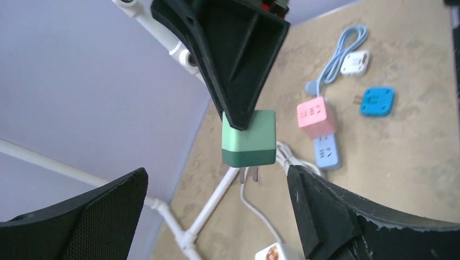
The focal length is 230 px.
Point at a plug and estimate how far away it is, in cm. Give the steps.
Position in the image: (328, 159)
Edges: (324, 136), (330, 170)
Span in pixels = √((330 - 324)² + (170 - 136)²) = 35 px
True span ≈ 7.3 cm
Depth = focal length · true span / span in pixels = 230 · 7.3 / 35 = 48.0 cm
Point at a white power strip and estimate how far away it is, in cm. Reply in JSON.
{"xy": [275, 249], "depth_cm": 38.5}
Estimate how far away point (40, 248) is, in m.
0.062
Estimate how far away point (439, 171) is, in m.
0.372
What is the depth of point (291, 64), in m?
0.728
